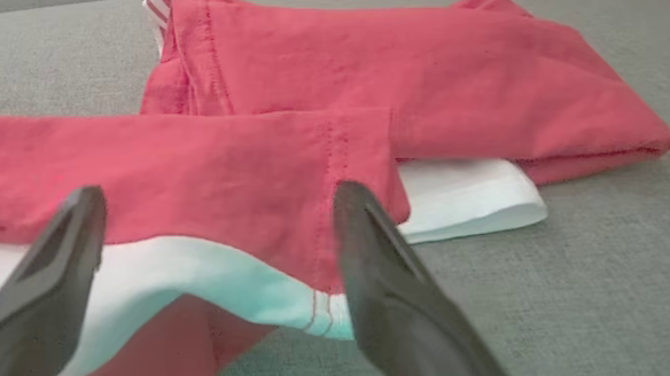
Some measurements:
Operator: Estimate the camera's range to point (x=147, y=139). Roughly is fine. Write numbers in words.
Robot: Sixteen centimetres
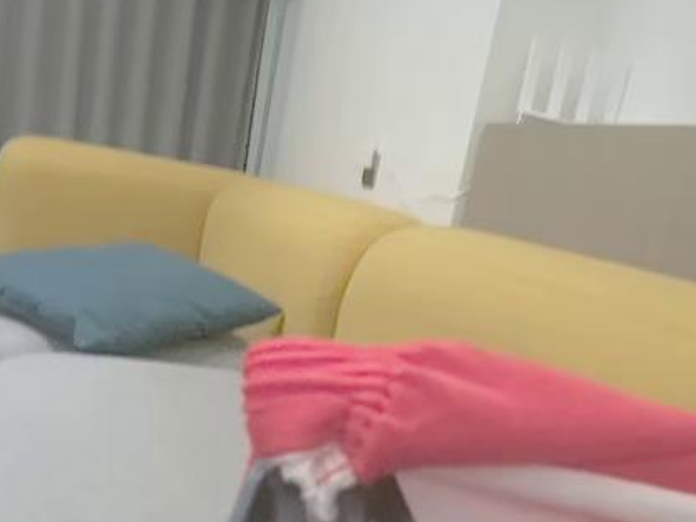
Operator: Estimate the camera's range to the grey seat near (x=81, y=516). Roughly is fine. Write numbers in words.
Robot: Seventy-six centimetres
